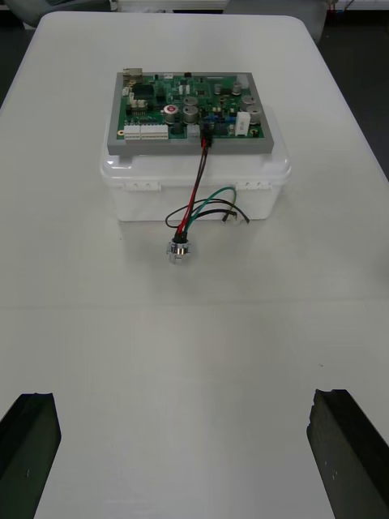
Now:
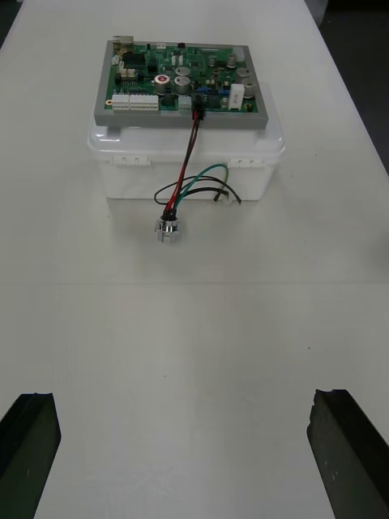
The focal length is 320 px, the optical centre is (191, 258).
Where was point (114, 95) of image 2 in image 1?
[126, 126]
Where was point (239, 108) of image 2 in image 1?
[245, 134]
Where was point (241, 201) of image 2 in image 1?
[249, 220]
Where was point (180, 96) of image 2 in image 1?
[188, 125]
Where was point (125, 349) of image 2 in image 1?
[140, 370]
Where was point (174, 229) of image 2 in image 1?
[185, 251]
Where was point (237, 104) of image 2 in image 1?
[243, 130]
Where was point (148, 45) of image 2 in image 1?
[156, 75]
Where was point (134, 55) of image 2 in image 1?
[143, 86]
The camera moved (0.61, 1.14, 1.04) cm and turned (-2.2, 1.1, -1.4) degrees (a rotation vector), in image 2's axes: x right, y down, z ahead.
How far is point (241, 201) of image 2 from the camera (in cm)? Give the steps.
Same point in image 1: (249, 220)
Lens distortion: small
Corrected for the turn = (249, 220) rotated by (2.2, -1.1, 1.4) degrees = (244, 209)
Disparity in y = 209 − 201 = 8 px, too small to triangulate
Estimated depth ≈ 49.3 cm
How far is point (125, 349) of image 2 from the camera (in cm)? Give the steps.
Same point in image 1: (140, 370)
Lens distortion: small
Corrected for the turn = (140, 370) rotated by (2.2, -1.1, 1.4) degrees = (132, 355)
Disparity in x = 132 − 125 = 7 px, too small to triangulate
Estimated depth ≈ 37.2 cm
